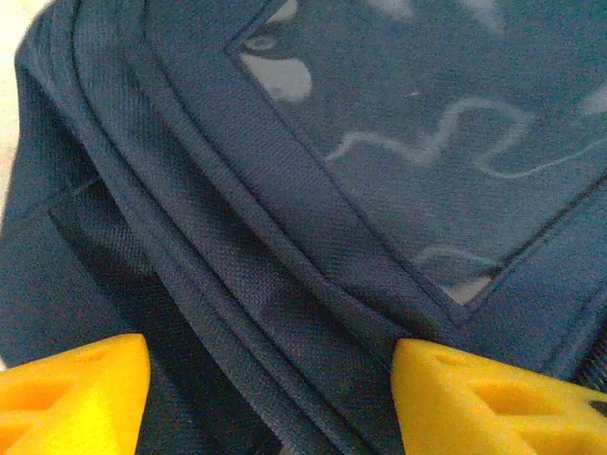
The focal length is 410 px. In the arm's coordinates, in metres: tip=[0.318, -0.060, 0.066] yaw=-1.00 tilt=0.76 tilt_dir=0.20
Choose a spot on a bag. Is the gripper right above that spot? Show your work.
Bag: at (292, 164)
Where the gripper would land: (271, 358)
Offset right in the picture: about 0.004 m
Offset up in the picture: about 0.046 m
Picture right, in the arm's axes = (cos(yaw), sin(yaw)) = (cos(-1.00), sin(-1.00)) = (0.540, -0.841)
Picture up, in the arm's axes = (-sin(yaw), cos(yaw)) = (0.841, 0.540)
Move = offset right * picture right + offset up * picture up = 0.004 * (0.540, -0.841) + 0.046 * (0.841, 0.540) = (0.041, 0.021) m
Target = tip + move = (0.318, -0.060) + (0.041, 0.021) = (0.359, -0.039) m
Distance to move = sqrt(0.041^2 + 0.021^2) = 0.046 m
Lined up (within 0.02 m)? 0.046 >= 0.02, so no
